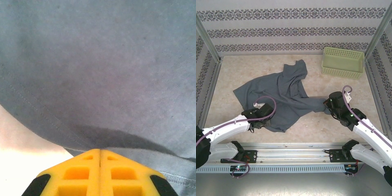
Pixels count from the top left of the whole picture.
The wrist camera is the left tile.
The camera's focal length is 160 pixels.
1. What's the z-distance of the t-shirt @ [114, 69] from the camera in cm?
12.9
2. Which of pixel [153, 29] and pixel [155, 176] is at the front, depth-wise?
pixel [155, 176]
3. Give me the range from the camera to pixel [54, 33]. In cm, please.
12.6
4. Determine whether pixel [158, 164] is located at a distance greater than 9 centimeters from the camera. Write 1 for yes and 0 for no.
1
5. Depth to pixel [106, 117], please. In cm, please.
13.0
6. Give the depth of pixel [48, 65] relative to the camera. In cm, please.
12.8
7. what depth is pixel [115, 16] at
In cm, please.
12.8
